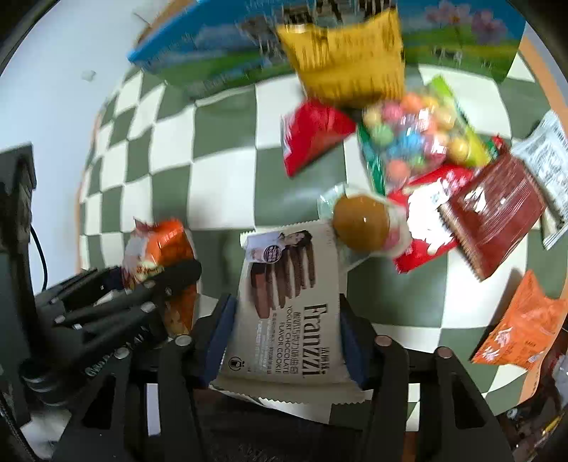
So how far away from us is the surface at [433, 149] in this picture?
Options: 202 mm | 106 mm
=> 106 mm
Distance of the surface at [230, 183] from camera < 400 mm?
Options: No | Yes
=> Yes
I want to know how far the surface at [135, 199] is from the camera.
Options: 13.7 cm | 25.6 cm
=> 25.6 cm
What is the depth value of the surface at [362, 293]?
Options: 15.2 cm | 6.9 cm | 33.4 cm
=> 15.2 cm
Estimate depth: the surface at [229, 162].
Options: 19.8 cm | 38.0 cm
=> 19.8 cm
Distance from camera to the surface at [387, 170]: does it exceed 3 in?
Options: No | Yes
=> Yes
